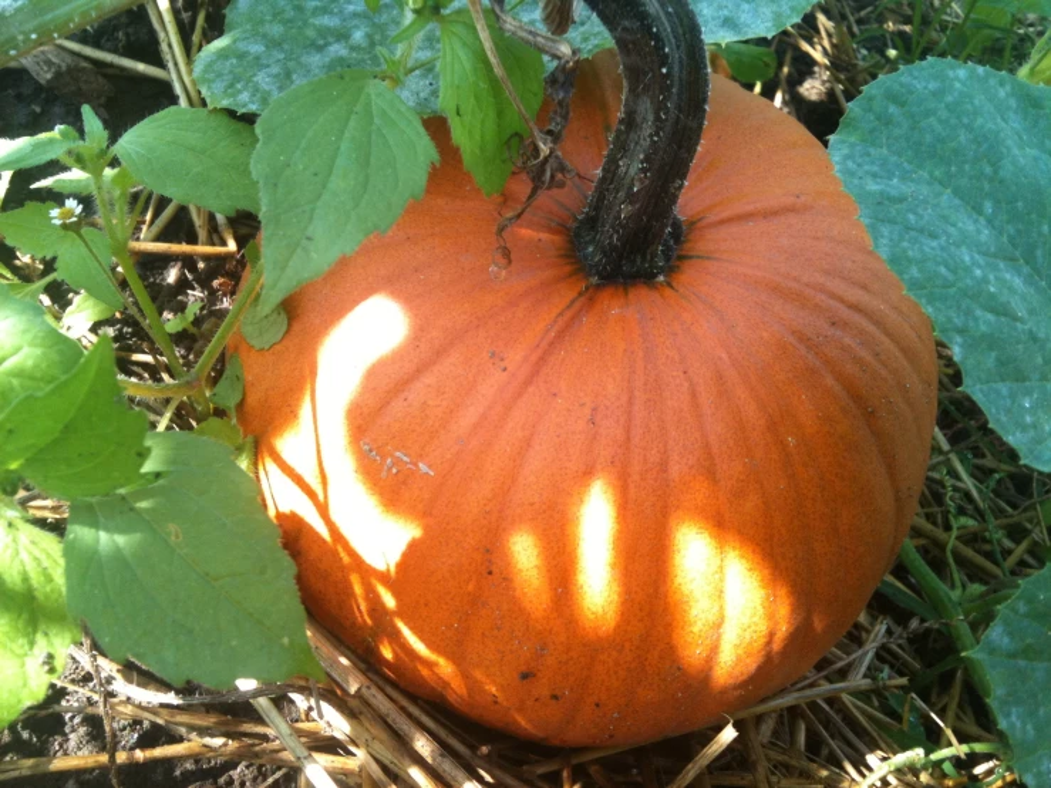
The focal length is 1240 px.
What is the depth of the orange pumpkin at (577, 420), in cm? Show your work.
Opposite edges: (241, 407), (936, 407)
Physical size ≈ 23.6 cm
Size in the image = 936 − 241 = 695 px
Distance from the camera = focal length × physical size / size in the image = 1240 × 23.6 / 695 = 42.1 cm
